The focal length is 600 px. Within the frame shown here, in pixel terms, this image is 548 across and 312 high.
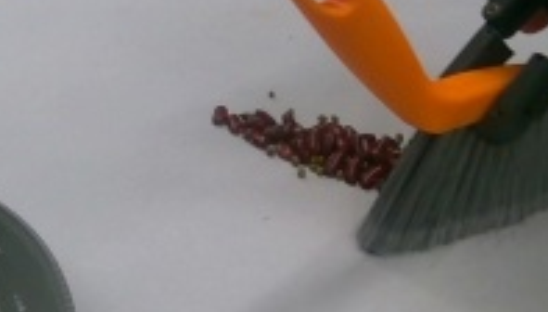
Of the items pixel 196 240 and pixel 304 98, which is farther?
pixel 304 98

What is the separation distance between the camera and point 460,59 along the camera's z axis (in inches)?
11.10

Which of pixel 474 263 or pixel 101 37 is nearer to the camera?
pixel 474 263

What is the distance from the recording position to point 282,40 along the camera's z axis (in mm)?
437

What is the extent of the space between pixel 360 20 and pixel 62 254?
0.144 meters

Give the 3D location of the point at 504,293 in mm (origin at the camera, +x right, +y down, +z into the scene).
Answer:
(98, 59, 267)

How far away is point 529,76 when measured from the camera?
0.255 metres

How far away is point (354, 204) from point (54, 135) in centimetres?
15.3

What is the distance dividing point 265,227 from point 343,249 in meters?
0.036

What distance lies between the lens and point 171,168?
0.957 feet

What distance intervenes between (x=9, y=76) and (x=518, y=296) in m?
0.284

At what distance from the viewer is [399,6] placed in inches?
20.93

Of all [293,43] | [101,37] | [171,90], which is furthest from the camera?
[293,43]

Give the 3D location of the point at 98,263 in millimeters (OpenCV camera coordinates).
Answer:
(-70, 43, 234)

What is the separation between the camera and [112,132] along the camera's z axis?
30.7 centimetres

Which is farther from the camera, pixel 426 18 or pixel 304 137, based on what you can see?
pixel 426 18

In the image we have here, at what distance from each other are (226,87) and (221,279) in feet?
0.509

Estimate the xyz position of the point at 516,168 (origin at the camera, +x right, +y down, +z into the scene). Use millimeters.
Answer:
(113, 6, 296)

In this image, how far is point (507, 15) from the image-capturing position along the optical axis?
0.275 meters

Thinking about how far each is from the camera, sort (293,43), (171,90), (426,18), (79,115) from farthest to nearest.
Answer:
(426,18)
(293,43)
(171,90)
(79,115)

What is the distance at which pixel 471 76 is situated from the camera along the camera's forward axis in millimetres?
264

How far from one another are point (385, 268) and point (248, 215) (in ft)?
0.210

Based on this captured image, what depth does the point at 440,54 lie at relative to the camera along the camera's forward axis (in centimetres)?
46.5
